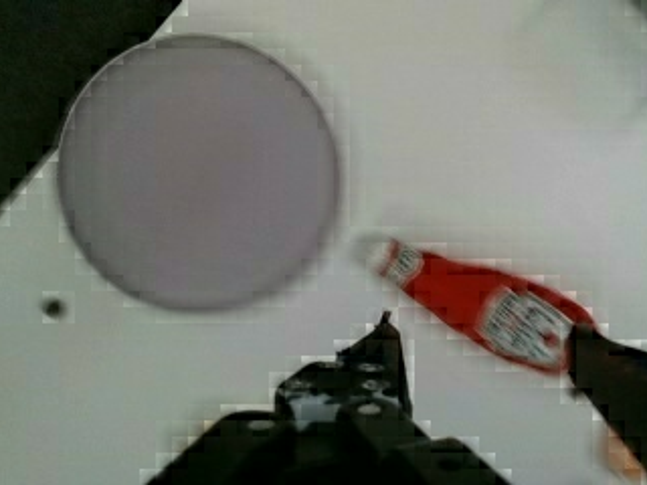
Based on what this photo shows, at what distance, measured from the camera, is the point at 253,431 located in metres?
0.10

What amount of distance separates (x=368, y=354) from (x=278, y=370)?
42.2 cm

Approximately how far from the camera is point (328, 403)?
11.8 cm

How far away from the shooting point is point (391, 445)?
0.10 m

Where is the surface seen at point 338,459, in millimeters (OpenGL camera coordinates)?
(3, -36, -104)

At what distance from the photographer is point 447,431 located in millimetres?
541

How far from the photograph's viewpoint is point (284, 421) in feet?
0.35

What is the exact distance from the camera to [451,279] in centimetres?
53.0

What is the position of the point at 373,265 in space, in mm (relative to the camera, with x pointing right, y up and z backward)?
(43, -20, -539)

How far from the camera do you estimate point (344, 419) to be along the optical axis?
4.24 inches

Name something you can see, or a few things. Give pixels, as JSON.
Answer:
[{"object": "ketchup", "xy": [484, 308]}, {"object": "white bench", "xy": [536, 152]}]

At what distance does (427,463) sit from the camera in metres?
0.09

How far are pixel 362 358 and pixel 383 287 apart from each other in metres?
0.41
